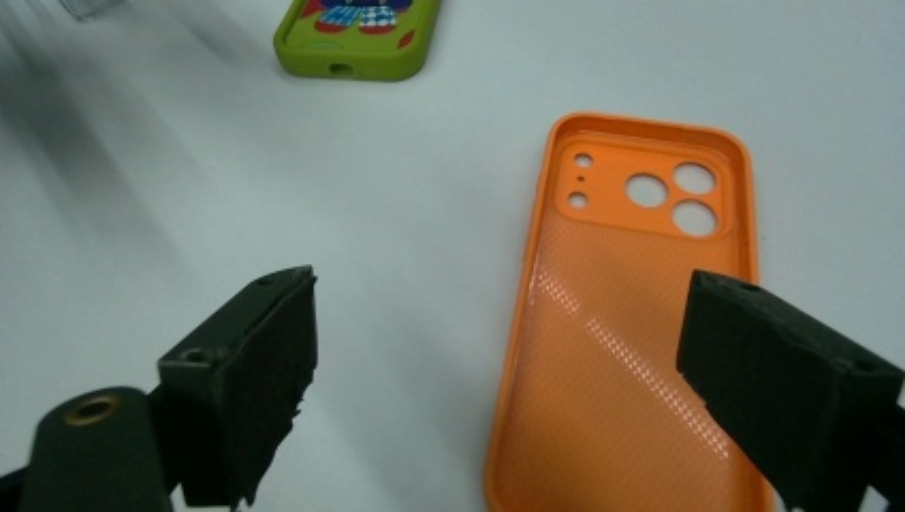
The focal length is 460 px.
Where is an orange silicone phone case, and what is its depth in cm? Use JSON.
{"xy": [607, 442], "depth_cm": 13.8}
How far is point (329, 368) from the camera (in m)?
0.156
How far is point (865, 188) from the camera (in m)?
0.174
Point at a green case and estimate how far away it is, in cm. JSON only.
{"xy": [353, 39], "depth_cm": 22.4}
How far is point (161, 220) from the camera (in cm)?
19.3
